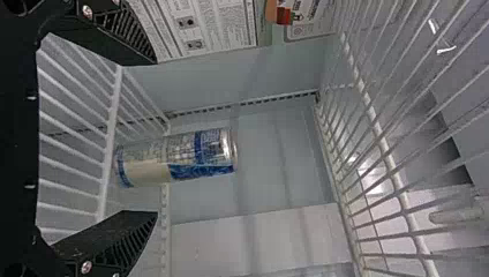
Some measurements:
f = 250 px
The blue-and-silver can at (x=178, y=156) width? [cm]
4.9 centimeters
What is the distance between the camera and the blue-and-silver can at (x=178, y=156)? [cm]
26.3 centimeters
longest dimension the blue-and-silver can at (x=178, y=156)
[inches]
5.1 inches
